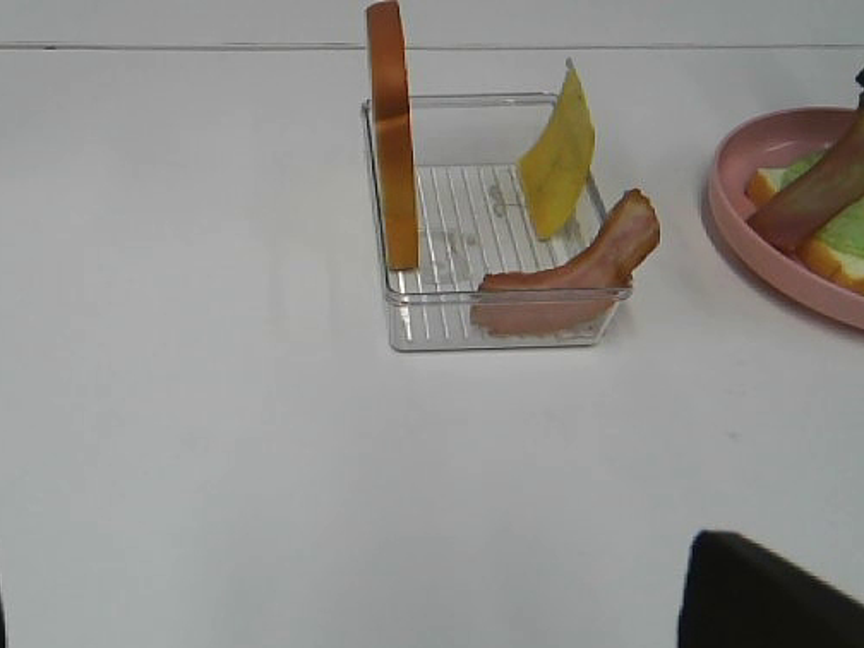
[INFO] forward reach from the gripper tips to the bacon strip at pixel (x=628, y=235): 0.344 metres.
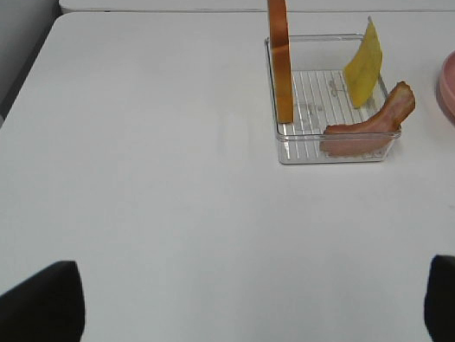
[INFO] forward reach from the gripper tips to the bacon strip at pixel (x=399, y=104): 0.344 metres.
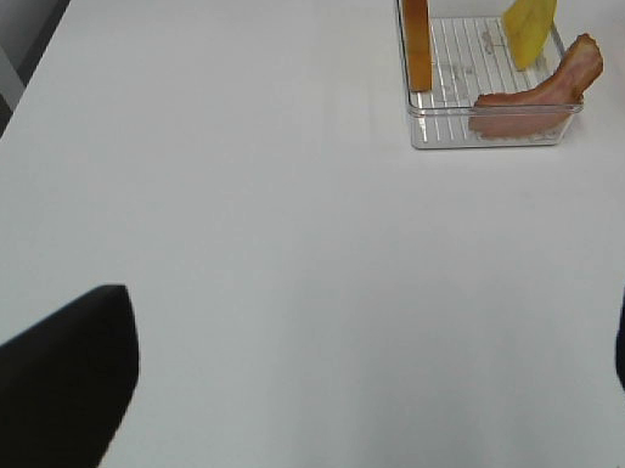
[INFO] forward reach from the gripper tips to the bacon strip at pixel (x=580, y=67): 0.344 metres.
